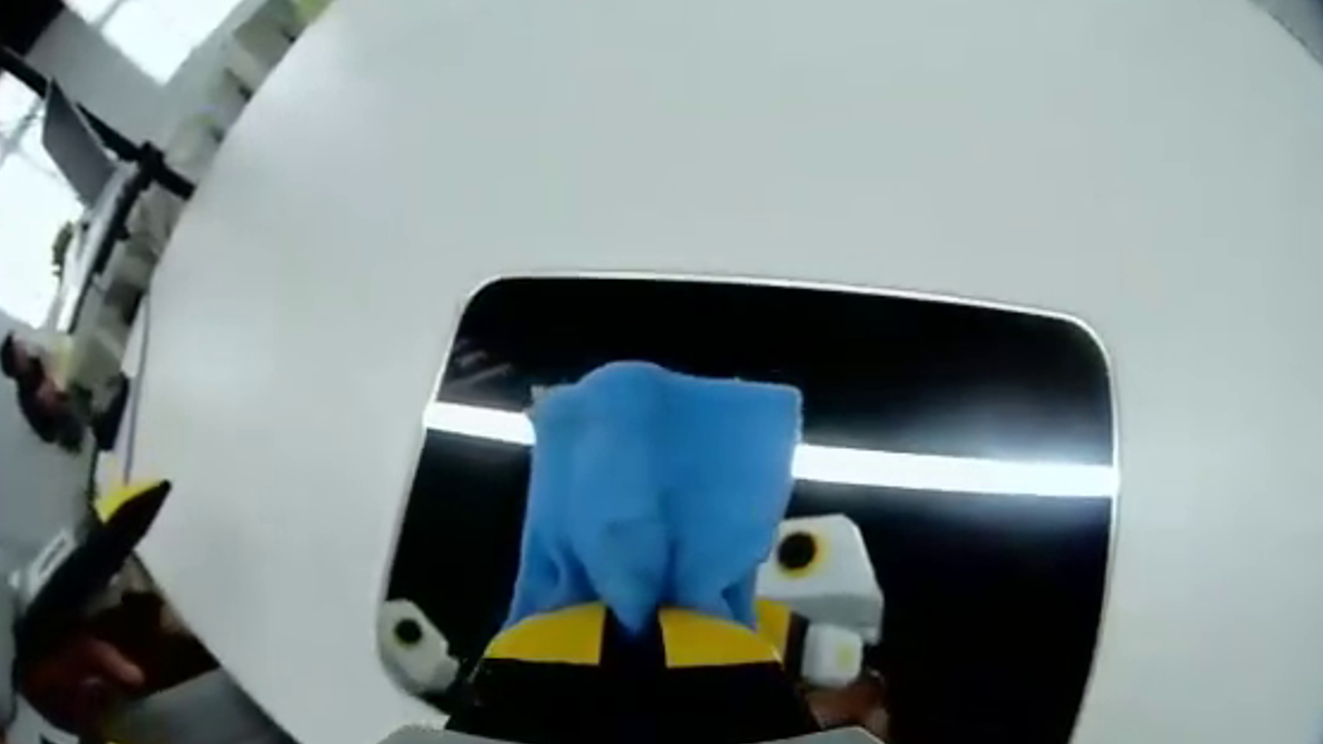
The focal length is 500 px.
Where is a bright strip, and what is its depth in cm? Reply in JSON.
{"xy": [821, 466], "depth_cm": 12.8}
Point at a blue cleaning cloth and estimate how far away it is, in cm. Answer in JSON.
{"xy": [661, 468], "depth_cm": 11.1}
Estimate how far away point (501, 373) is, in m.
0.177
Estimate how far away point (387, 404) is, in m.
0.200
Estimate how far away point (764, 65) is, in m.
0.190
